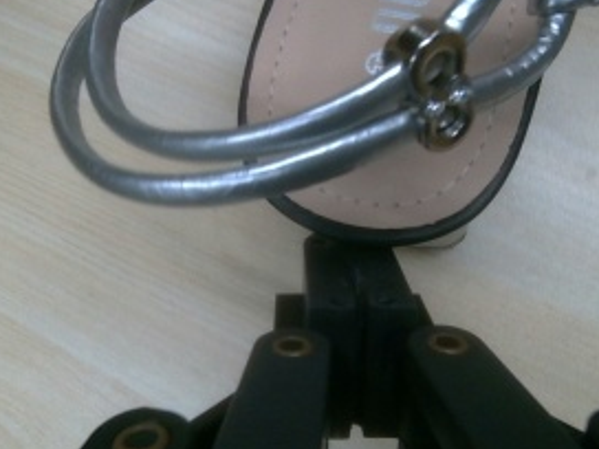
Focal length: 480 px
The estimated depth of the point at x=56, y=9 from the camera is 6.7 in.
From where the picture was taken, the point at x=53, y=150 is about 6.6 in away.
The direct distance between the point at x=212, y=390 and the point at x=56, y=9 works out to 5.6 in.
The image puts the point at x=157, y=390 at a depth of 6.1 in.
The distance from the camera to the point at x=86, y=340 comes out to 6.3 in.
In this photo, of the point at x=571, y=366 and the point at x=331, y=192, the one closer to the camera is the point at x=331, y=192.
The scene depth at the point at x=212, y=390 is 5.9 in.
